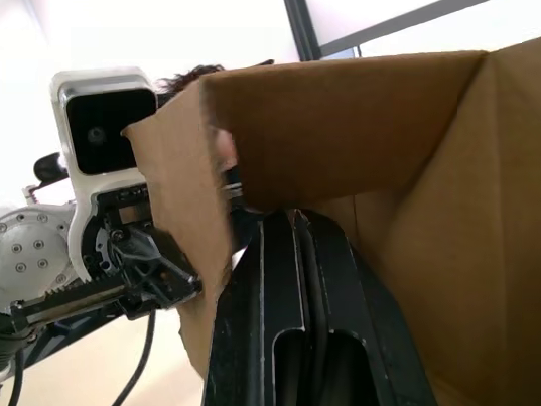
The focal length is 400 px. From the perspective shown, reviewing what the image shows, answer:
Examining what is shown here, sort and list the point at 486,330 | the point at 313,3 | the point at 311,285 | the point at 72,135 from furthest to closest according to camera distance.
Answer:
the point at 313,3 > the point at 72,135 > the point at 486,330 > the point at 311,285

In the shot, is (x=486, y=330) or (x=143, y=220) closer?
(x=486, y=330)

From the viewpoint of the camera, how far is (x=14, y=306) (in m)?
0.146

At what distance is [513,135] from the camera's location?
85 mm

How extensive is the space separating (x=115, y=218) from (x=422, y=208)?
0.130m

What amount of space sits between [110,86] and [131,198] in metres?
0.050

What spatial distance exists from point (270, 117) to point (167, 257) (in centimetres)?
6.4

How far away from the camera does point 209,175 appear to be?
74 mm

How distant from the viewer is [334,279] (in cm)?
6.6

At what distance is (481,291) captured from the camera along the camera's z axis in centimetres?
9.4

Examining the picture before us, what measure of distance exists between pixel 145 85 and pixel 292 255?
13.8 cm

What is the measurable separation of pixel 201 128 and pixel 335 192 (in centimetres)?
4.1

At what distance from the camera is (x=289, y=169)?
85mm

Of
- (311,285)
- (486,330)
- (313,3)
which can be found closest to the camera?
(311,285)

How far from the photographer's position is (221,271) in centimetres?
8.7

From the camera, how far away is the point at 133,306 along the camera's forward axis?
17.0 cm

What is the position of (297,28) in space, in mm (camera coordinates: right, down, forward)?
(62, -393, 888)

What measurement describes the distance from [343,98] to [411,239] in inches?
1.95

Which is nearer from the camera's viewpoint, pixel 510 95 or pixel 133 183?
pixel 510 95

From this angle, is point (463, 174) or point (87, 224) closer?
point (463, 174)

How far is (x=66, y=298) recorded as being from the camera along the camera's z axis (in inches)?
5.98

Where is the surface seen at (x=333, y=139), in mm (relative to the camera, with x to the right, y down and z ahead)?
(13, -13, 84)

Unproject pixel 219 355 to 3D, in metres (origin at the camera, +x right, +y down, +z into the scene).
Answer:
(-0.008, 0.023, 0.060)
